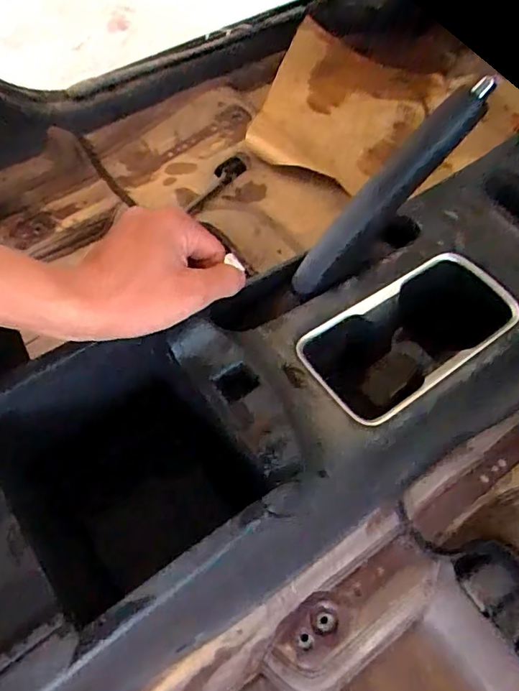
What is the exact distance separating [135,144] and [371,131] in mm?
468

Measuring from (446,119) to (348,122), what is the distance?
705 mm

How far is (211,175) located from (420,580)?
67.0 centimetres

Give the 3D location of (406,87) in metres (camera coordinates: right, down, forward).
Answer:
(0.279, -0.491, 1.035)

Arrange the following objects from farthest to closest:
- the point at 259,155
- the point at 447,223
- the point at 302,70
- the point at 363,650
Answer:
the point at 302,70
the point at 259,155
the point at 363,650
the point at 447,223

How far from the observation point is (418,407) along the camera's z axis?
0.391 meters

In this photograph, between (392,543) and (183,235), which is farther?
(392,543)

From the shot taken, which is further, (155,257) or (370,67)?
(370,67)

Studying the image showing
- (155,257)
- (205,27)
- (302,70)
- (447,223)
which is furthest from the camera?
(205,27)

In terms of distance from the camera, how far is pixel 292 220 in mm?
863

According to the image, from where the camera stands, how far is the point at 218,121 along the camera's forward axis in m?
0.975

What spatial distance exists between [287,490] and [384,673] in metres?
0.417

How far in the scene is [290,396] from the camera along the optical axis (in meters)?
0.363

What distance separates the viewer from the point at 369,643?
592mm

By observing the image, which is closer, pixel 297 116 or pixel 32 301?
pixel 32 301

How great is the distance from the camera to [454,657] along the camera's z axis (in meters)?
0.592

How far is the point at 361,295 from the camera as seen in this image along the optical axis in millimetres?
431

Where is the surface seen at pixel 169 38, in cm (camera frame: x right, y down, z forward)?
(-25.6, -87.3, 154.9)

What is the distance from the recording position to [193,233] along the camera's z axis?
0.355 meters

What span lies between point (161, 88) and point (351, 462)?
855 millimetres

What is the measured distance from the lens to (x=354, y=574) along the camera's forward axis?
2.025ft

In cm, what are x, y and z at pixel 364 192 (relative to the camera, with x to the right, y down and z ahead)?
(8.0, -11.6, 41.3)

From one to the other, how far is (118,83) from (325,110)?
0.399m
